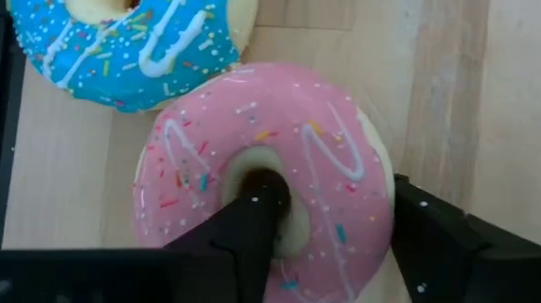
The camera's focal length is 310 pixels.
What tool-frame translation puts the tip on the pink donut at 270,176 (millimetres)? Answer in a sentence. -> The gripper-frame move from the fingertips to the pink donut at 270,176 is 19 mm left, 13 mm up and 17 mm back.
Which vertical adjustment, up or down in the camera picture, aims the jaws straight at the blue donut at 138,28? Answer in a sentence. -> Judging by the wrist camera, the tool tip reaches alignment with the blue donut at 138,28 by moving up.
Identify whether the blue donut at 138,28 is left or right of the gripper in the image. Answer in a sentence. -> Horizontally, the blue donut at 138,28 is offset from the gripper to the left.
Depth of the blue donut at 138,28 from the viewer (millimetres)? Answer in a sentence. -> The picture puts the blue donut at 138,28 at a depth of 90 mm.
